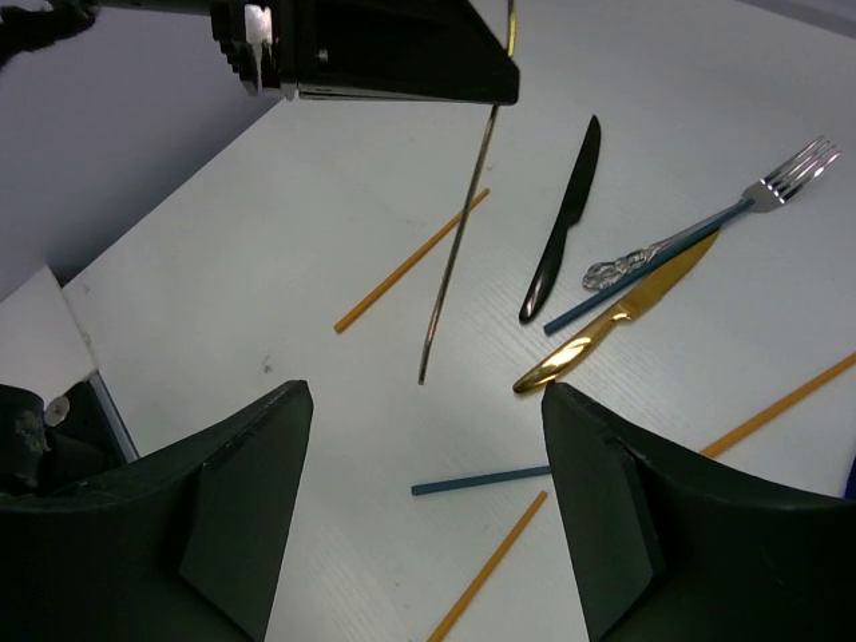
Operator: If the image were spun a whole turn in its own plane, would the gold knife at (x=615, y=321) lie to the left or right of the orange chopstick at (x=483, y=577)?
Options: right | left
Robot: right
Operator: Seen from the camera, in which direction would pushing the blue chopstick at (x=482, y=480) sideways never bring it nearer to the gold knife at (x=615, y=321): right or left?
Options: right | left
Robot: left
